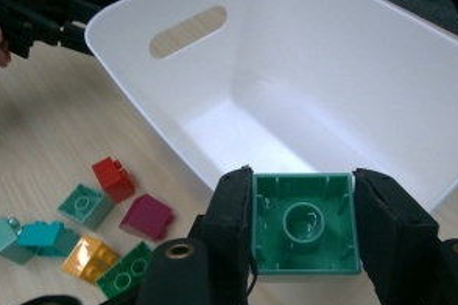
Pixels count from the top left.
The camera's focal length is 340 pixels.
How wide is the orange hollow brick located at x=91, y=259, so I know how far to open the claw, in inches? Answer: 1.2
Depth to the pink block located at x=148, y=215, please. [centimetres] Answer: 29.5
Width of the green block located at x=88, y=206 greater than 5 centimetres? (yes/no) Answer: No.
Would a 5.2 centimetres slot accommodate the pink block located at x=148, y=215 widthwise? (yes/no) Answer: Yes.
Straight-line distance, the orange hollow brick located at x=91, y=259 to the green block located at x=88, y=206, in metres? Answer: 0.058
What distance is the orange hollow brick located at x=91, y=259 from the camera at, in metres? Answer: 0.269
